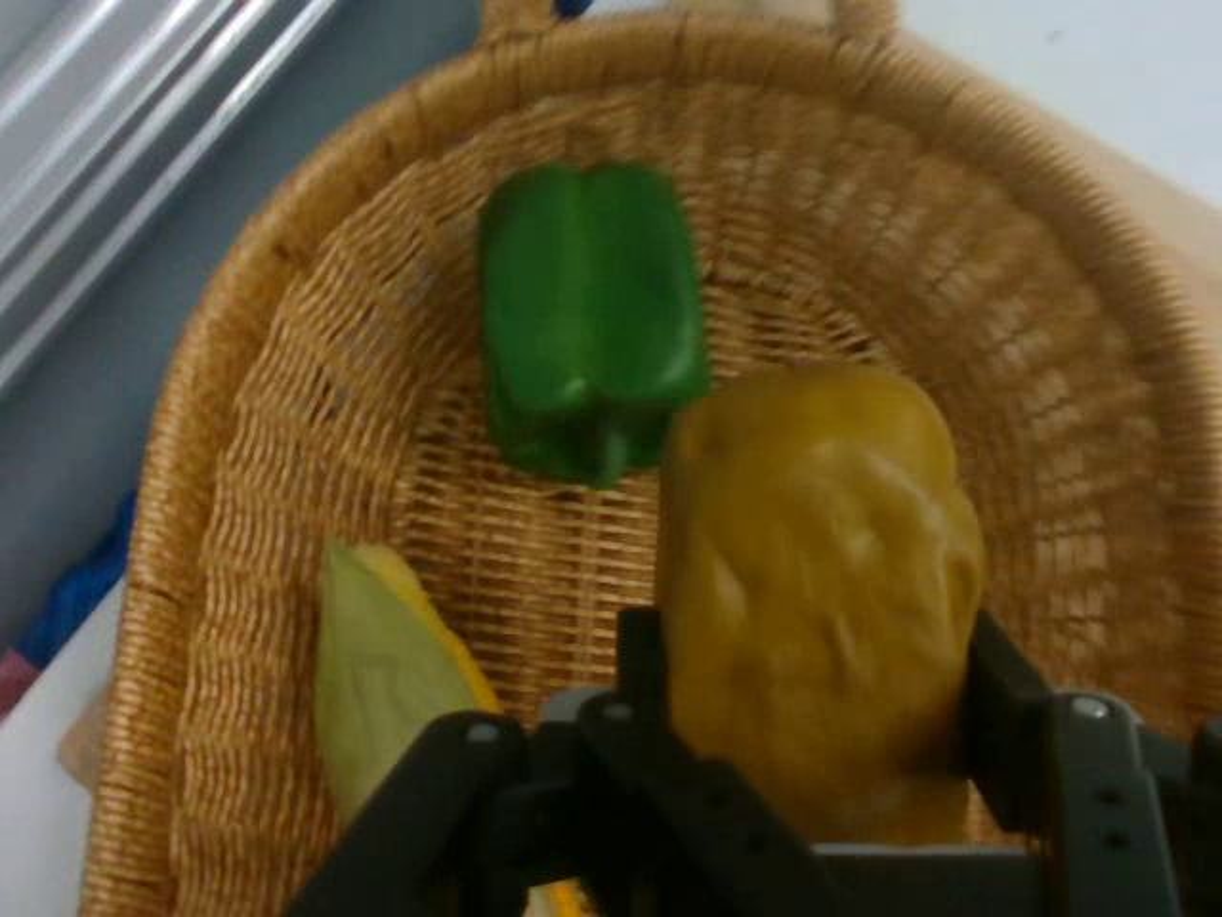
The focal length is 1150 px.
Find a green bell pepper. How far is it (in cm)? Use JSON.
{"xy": [590, 316], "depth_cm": 31.9}
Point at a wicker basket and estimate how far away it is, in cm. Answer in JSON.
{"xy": [285, 421], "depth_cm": 33.0}
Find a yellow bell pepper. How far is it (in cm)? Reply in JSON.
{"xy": [823, 583], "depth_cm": 14.4}
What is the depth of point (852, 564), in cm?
14.5
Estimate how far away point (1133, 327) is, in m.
0.29
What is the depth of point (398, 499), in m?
0.36
